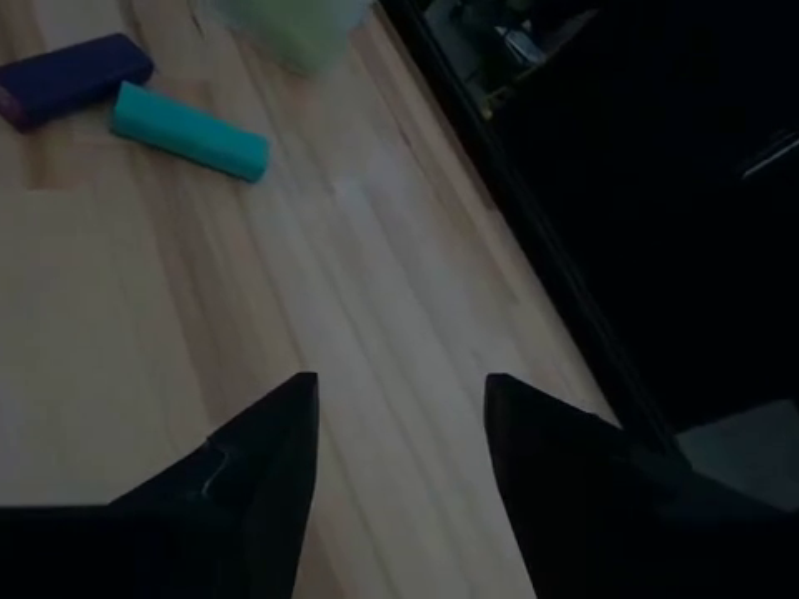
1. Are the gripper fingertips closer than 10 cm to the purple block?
No.
